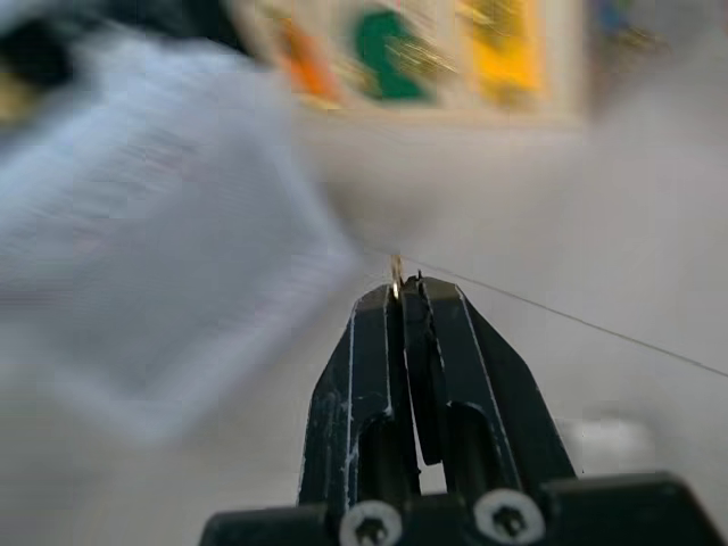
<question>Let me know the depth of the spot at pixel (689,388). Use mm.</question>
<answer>174mm.</answer>
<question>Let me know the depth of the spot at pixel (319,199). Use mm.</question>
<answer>248mm.</answer>
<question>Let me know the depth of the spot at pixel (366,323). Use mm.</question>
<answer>76mm.</answer>
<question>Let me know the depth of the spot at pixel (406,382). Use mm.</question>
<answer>71mm.</answer>
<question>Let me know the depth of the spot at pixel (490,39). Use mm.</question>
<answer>276mm.</answer>
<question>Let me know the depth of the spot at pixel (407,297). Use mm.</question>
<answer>82mm.</answer>
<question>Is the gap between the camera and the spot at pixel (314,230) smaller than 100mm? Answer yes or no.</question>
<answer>No.</answer>
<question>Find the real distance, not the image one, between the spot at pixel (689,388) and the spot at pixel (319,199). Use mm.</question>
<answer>190mm.</answer>
